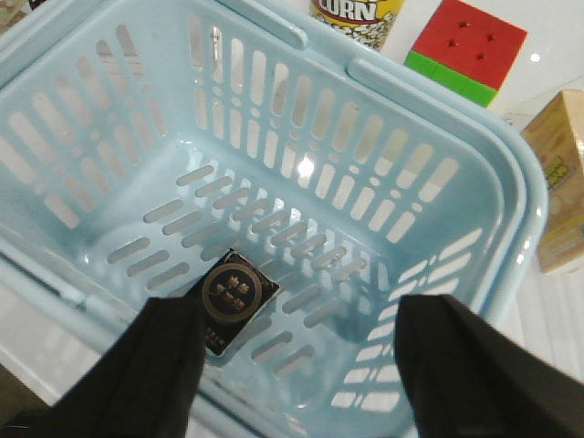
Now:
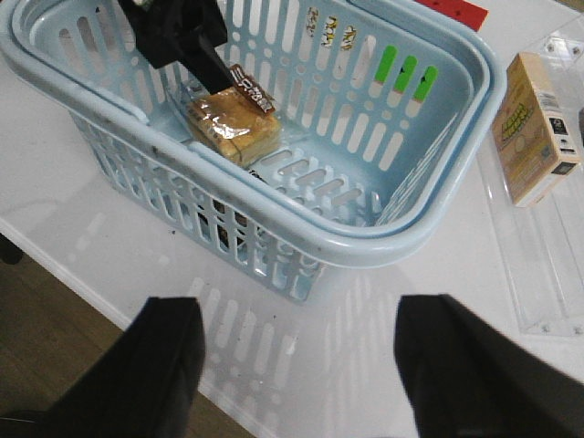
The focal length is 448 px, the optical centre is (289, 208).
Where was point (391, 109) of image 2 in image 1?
[402, 189]
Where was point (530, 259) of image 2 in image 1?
[559, 341]
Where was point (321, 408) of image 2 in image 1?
out of view
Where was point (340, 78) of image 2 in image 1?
[341, 151]
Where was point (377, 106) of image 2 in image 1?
[384, 184]
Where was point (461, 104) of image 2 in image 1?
[486, 216]
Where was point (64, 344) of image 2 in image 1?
hidden
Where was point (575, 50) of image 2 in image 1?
out of view
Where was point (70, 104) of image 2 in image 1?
out of view
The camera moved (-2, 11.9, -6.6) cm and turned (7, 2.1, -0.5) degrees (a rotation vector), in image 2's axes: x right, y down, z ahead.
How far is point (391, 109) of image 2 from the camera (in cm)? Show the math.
In image 1: (402, 189)
Lens distortion: small
With the camera's turn undone = (402, 189) rotated by (-7, -2.1, 0.5) degrees = (385, 245)
Disparity in y = 245 - 109 = 136 px
Pixels from centre = 245 - 208 = 37 px
Depth = (focal length · move down - pixels from centre · move ahead) / disparity = (448 · 11.9 - 37 · (-6.6)) / 136 = (5331.2 - (-244.2)) / 136 = 5575.4 / 136 = 41.0 cm
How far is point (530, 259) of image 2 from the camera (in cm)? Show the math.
In image 1: (559, 341)
Lens distortion: small
With the camera's turn undone = (559, 341) rotated by (-7, -2.1, 0.5) degrees = (547, 402)
Disparity in y = 402 - 259 = 143 px
Pixels from centre = 402 - 208 = 194 px
Depth = (focal length · move down - pixels from centre · move ahead) / disparity = (448 · 11.9 - 194 · (-6.6)) / 143 = (5331.2 - (-1280.4)) / 143 = 6611.6 / 143 = 46.2 cm
